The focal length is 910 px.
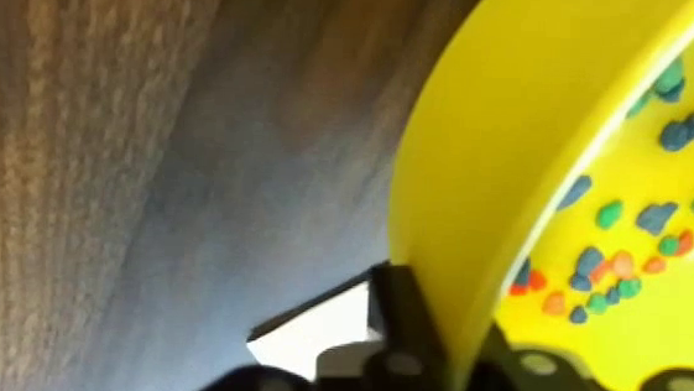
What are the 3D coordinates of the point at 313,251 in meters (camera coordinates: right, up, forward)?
(-0.010, -0.016, 0.260)

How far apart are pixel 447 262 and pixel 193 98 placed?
94 mm

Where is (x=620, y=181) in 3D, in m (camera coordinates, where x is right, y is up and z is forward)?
(0.070, 0.003, 0.243)

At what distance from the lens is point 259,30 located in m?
0.212

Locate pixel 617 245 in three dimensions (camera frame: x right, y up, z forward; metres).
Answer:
(0.072, -0.014, 0.252)

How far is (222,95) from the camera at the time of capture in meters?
0.219

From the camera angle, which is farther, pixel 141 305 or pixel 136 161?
pixel 141 305

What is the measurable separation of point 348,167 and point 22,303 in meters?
0.095

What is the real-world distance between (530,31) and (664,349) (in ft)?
0.440

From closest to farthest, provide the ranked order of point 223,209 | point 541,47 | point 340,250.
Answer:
point 541,47
point 223,209
point 340,250

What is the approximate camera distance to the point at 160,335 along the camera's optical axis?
0.259 m

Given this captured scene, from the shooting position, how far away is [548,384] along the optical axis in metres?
0.126

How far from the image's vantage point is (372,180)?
0.252m

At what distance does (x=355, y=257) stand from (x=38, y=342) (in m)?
0.094

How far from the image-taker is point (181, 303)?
0.835 ft

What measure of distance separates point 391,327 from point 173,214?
107 millimetres

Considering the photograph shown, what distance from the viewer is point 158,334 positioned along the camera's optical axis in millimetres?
259

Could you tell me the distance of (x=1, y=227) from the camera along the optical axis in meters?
0.219

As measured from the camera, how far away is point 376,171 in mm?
250

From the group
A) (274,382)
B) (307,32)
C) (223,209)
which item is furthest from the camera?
(223,209)

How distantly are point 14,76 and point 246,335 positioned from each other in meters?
0.111

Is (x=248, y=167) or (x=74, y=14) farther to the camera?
(x=248, y=167)

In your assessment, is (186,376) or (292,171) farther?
(186,376)
